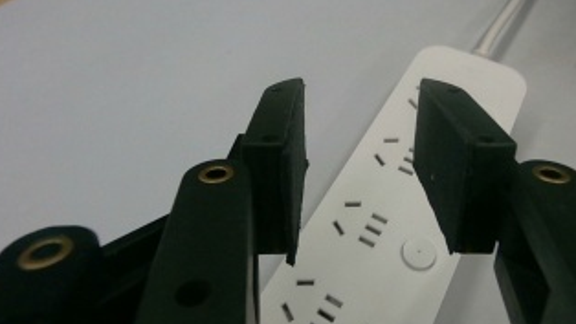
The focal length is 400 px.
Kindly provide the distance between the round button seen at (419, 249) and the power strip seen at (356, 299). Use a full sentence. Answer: The actual distance between the round button seen at (419, 249) and the power strip seen at (356, 299) is close to 3.5 cm.
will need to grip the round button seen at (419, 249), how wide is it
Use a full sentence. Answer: The round button seen at (419, 249) is approximately 1.4 cm in width.
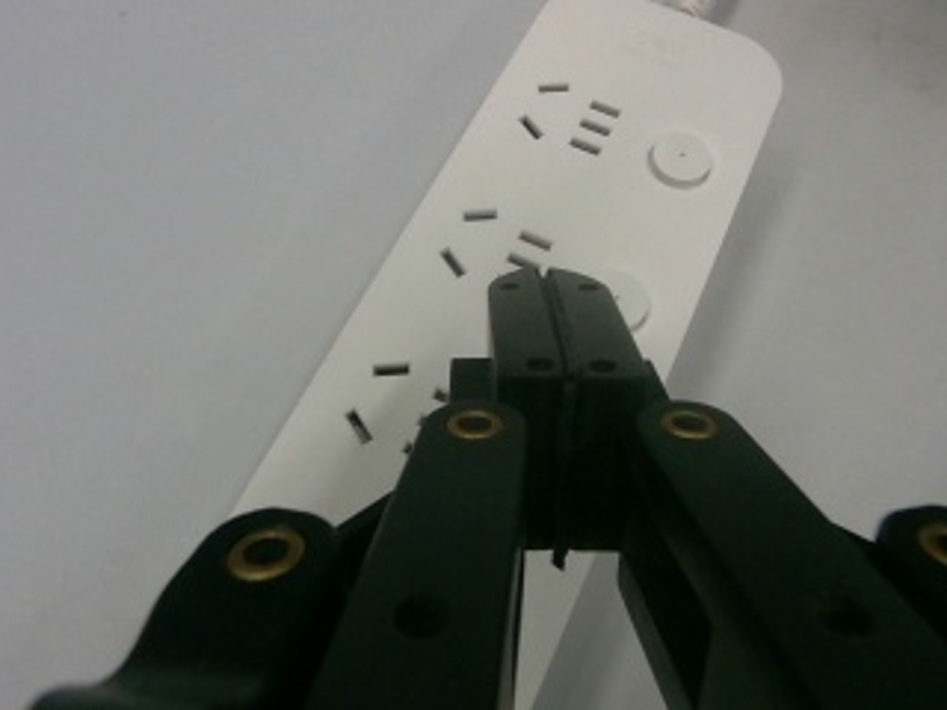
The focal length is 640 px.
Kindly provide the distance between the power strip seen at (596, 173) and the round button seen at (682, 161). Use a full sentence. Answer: The actual distance between the power strip seen at (596, 173) and the round button seen at (682, 161) is close to 2.1 cm.
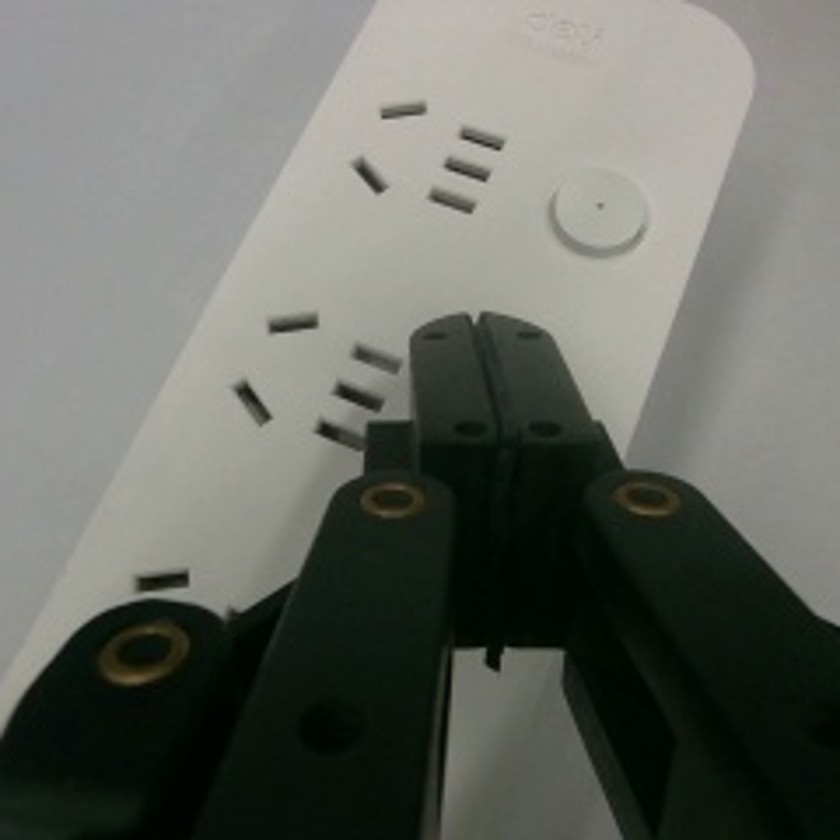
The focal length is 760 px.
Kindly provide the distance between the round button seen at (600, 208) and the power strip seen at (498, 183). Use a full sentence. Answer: The actual distance between the round button seen at (600, 208) and the power strip seen at (498, 183) is close to 1.7 cm.
